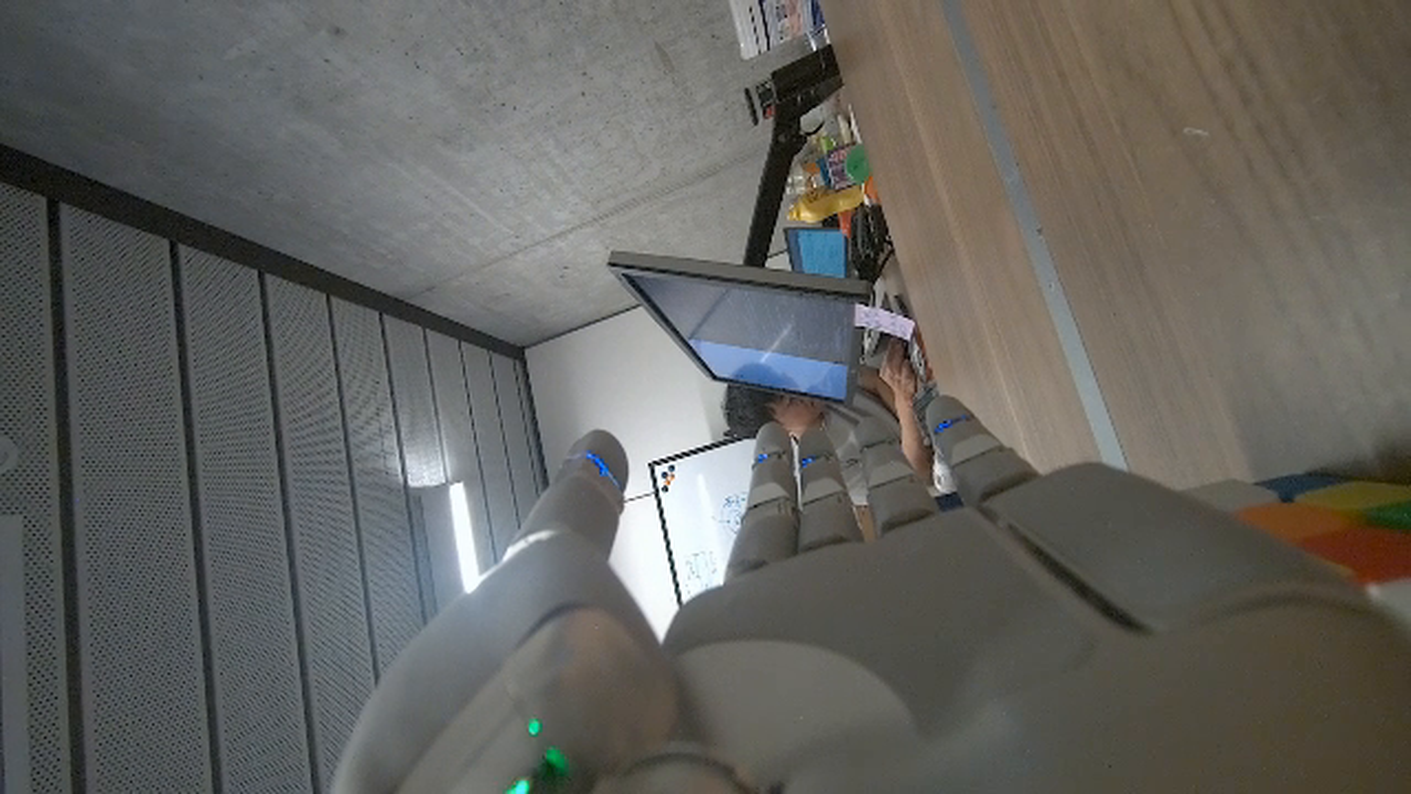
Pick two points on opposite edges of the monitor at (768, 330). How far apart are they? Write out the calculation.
Real span ≈ 35.0 cm
Opposite edges: (653, 315), (860, 342)
Apparent span = √((860 − 653)² + (342 − 315)²) = 209 px
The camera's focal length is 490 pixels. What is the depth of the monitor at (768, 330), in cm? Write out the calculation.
Depth = focal length × real span / apparent span = 490 × 35.0 / 209 = 82.1 cm
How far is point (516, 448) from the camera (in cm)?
234.9
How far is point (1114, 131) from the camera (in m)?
0.17
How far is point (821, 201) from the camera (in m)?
1.24
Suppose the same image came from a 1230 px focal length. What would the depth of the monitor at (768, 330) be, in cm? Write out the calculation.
Depth = focal length × real span / apparent span = 1230 × 35.0 / 209 = 206.0 cm
